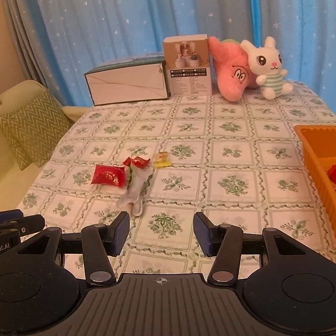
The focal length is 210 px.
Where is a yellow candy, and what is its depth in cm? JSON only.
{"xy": [162, 159], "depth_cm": 40.7}
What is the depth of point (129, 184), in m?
0.353
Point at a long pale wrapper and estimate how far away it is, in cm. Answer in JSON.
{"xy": [136, 191], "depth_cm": 34.7}
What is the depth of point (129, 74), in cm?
60.2
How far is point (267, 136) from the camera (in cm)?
41.7
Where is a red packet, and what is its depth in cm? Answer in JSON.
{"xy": [108, 175], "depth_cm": 37.6}
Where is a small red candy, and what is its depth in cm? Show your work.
Location: (140, 162)
Endpoints: (124, 159), (147, 164)
Size in the image = sqrt((147 - 124)^2 + (164 - 159)^2) = 24 px
True size: about 4.7 cm
Distance from the camera = focal length * true size / size in the image = 210 * 4.7 / 24 = 41.1 cm
